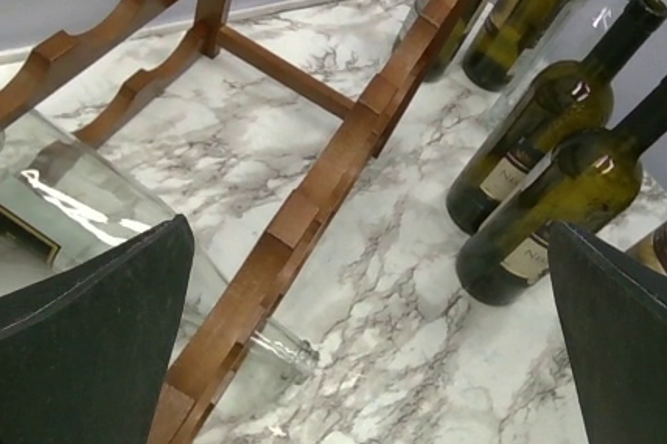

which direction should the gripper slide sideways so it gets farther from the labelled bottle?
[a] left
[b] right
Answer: a
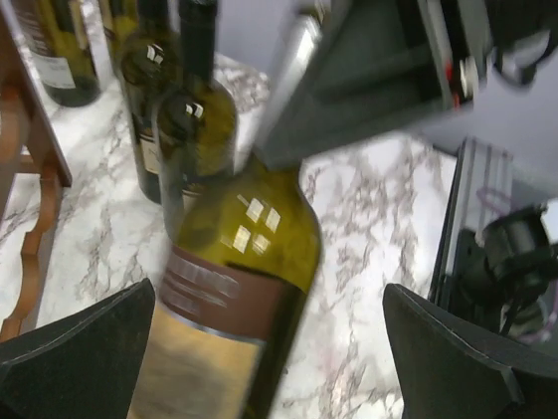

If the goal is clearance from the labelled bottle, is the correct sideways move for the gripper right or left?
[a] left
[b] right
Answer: b
